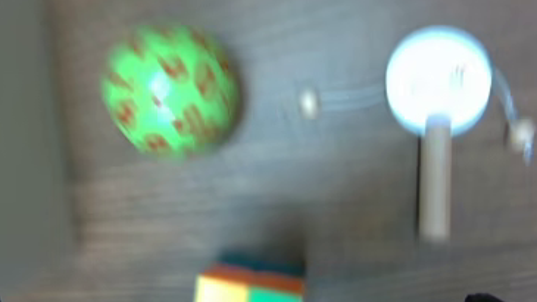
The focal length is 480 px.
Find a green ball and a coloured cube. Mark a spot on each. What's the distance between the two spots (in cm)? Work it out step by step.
Green ball: at (171, 83), depth ≈ 21.0 cm
Coloured cube: at (249, 301), depth ≈ 22.0 cm
Difference across the image ≈ 10.5 cm
Depth difference = 22.0 − 21.0 = 1.0 cm
Total distance = √(difference across the image² + depth difference²) = √(10.5² + 1.0²) = 10.5 cm
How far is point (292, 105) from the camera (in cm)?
26.3
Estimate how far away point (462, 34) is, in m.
0.245
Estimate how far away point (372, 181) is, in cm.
25.6
